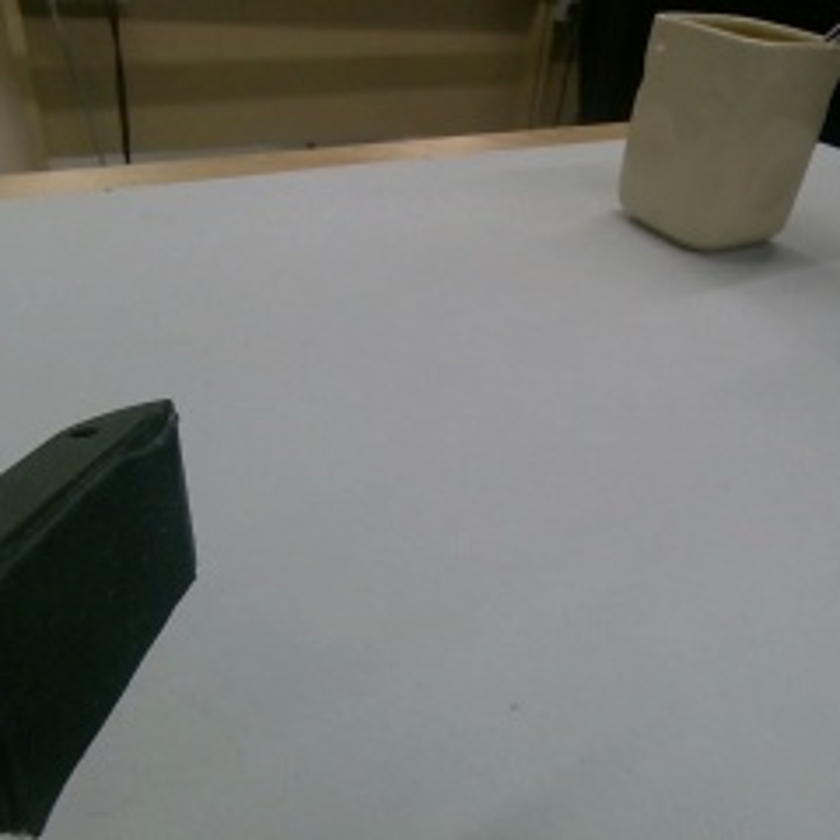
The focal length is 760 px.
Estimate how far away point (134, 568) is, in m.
0.078
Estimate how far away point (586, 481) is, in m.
0.244
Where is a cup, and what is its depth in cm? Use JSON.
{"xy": [740, 75], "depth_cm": 36.3}
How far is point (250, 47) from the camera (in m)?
1.527
